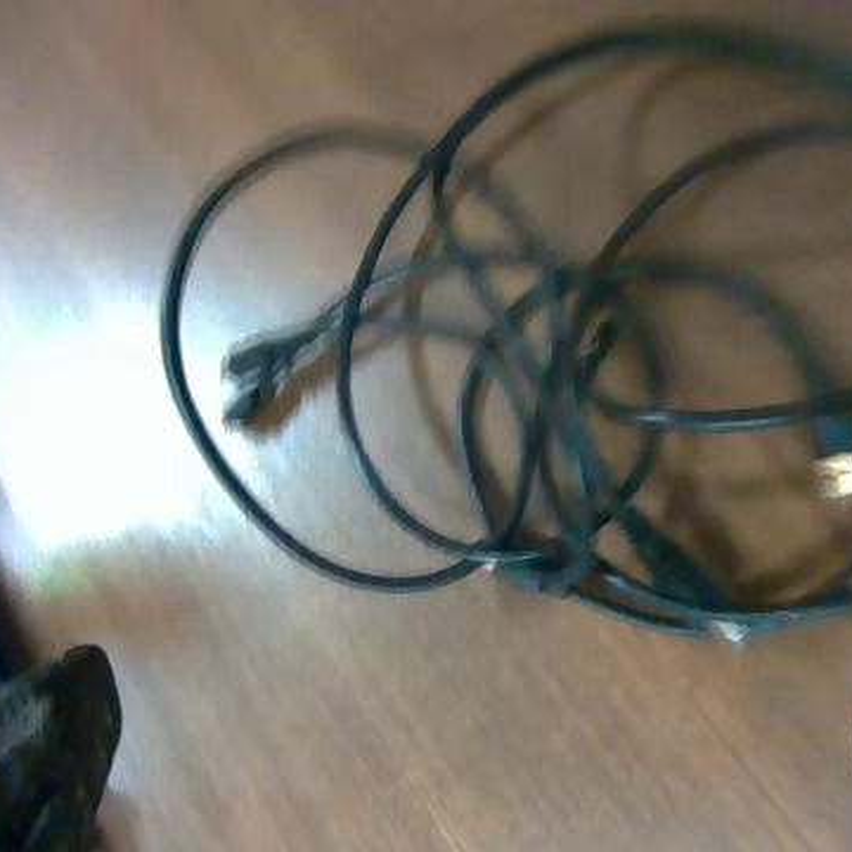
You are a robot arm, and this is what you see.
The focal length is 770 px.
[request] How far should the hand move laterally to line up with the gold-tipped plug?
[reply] right by 110 millimetres
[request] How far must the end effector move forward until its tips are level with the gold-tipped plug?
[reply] approximately 147 millimetres
